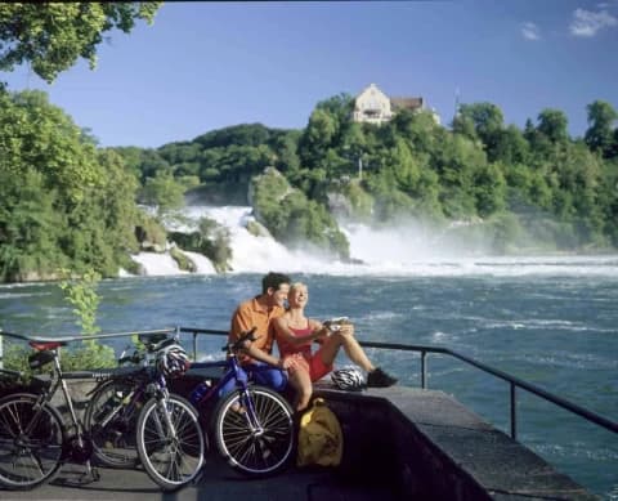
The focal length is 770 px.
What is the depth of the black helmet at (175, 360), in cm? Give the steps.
Edge pixels: (155, 361), (190, 361)
True size ≈ 23.2 cm
Apparent size = 190 - 155 = 35 px
Depth = focal length * true size / apparent size = 770 * 23.2 / 35 = 510.4 cm
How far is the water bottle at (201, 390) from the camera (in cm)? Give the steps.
Edge pixels: (209, 378), (195, 405)
True size ≈ 21.3 cm
Apparent size = sqrt((209 - 195)^2 + (405 - 378)^2) = 30 px
Depth = focal length * true size / apparent size = 770 * 21.3 / 30 = 546.7 cm
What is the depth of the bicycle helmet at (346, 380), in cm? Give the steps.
Edge pixels: (330, 378), (366, 378)
True size ≈ 25.2 cm
Apparent size = 366 - 330 = 36 px
Depth = focal length * true size / apparent size = 770 * 25.2 / 36 = 539.0 cm
